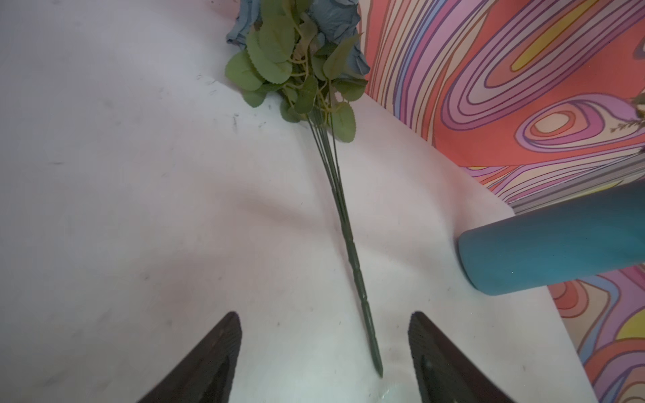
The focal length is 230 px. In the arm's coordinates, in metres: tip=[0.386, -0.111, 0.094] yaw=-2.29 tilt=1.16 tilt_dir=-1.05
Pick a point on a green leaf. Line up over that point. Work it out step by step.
Green leaf: pixel (240, 72)
Where the gripper would land: (249, 339)
Offset right in the image ~ -0.056 m
Offset up in the image ~ 0.186 m
Image right, in the arm's axes = (cos(yaw), sin(yaw)) = (cos(-2.29), sin(-2.29)) = (-0.659, -0.752)
Image up, in the arm's axes = (-sin(yaw), cos(yaw)) = (0.752, -0.659)
Move = offset right * image right + offset up * image up = -0.056 * (-0.659, -0.752) + 0.186 * (0.752, -0.659) = (0.177, -0.080) m
Goal = tip + move = (0.386, -0.111) + (0.177, -0.080) = (0.563, -0.191) m
Length of the move = sqrt(0.177**2 + (-0.080)**2) = 0.194 m
Lined up before moving (within 0.02 m)? 0.194 >= 0.02, so no
